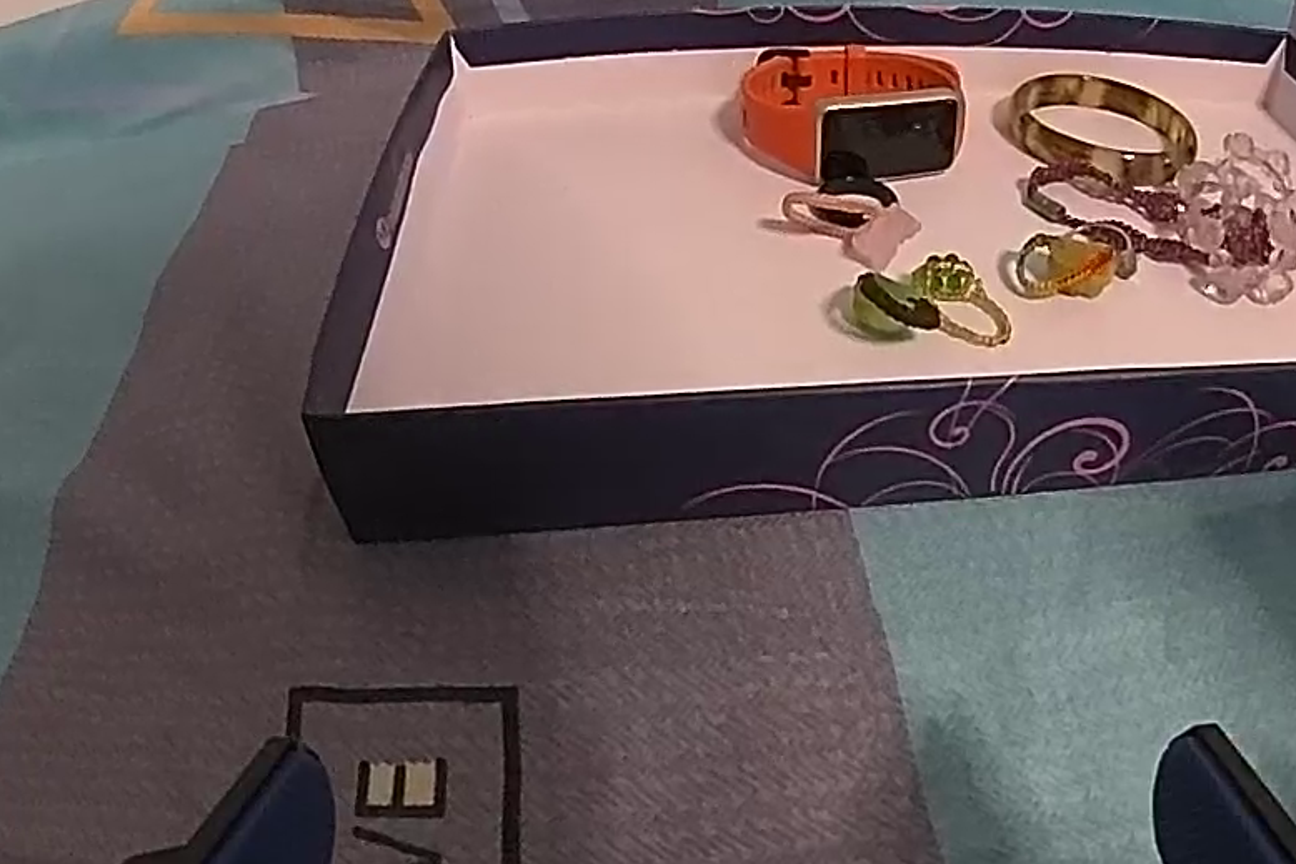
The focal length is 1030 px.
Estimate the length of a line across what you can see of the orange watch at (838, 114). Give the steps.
True size ≈ 6.2 cm
Opposite edges: (742, 118), (965, 109)
Size in pixels = √((965 − 742)² + (118 − 109)²) = 223 px
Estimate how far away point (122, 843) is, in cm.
13.7
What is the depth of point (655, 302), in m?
0.24
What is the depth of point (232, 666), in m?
0.16
